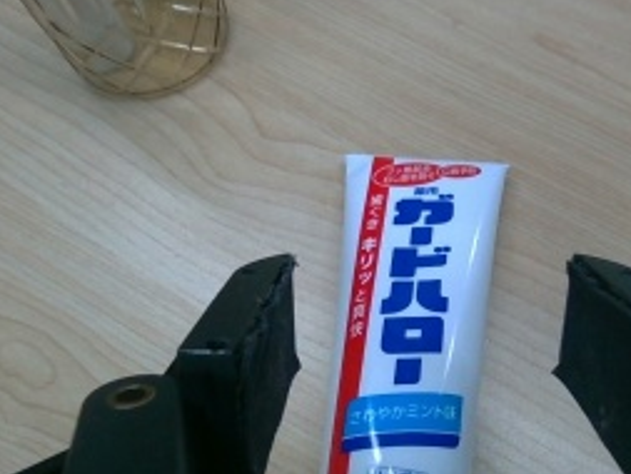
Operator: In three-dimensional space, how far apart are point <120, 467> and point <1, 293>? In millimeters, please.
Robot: 179
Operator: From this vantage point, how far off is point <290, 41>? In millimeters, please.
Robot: 250
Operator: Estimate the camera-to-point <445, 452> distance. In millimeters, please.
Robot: 135
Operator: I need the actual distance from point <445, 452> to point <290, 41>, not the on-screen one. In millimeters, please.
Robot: 189
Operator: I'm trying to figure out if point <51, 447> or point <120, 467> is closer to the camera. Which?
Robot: point <120, 467>
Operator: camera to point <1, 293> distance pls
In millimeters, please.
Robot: 210
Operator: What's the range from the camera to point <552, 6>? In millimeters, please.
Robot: 243
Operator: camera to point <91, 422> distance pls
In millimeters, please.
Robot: 65
